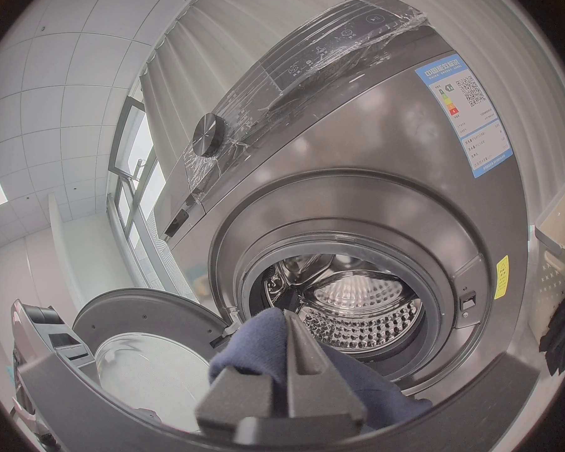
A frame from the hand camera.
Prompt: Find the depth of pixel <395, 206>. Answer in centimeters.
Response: Pixel <395, 206> appears at a camera distance of 14.0 cm.

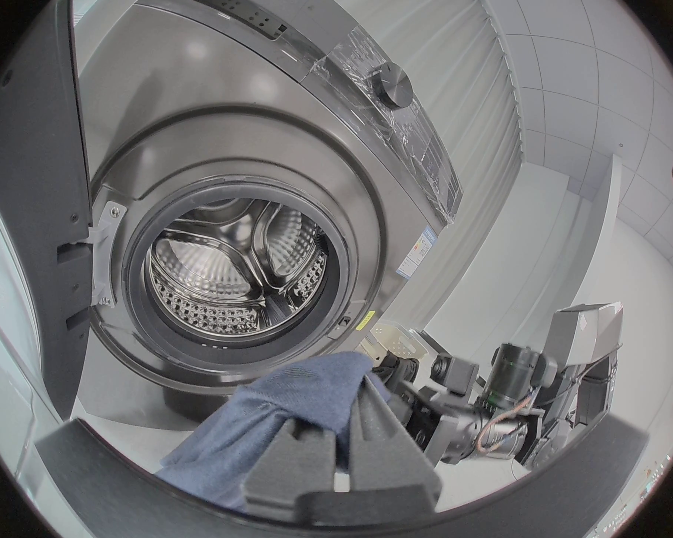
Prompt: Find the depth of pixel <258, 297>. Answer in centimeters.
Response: Pixel <258, 297> appears at a camera distance of 60.5 cm.

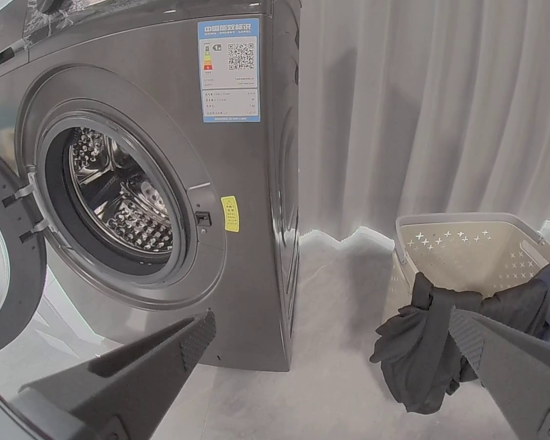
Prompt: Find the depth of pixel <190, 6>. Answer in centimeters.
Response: Pixel <190, 6> appears at a camera distance of 21.3 cm.

